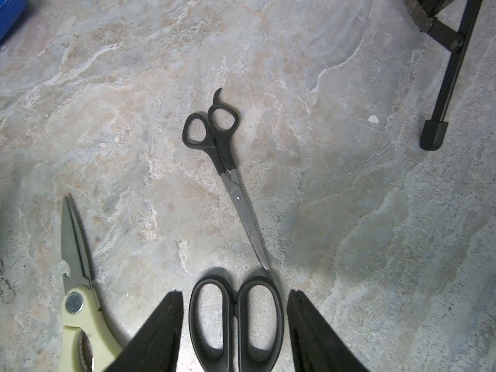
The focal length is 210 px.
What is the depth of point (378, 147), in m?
0.177
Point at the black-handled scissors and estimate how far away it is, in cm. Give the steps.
Pixel: (214, 359)
Endpoints: (188, 323), (283, 323)
Span in pixels = 283 − 188 = 95 px
Actual span ≈ 7.1 cm
Depth = focal length × actual span ÷ span in pixels = 210 × 7.1 ÷ 95 = 15.7 cm
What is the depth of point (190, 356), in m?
0.160
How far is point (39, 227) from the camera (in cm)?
19.2
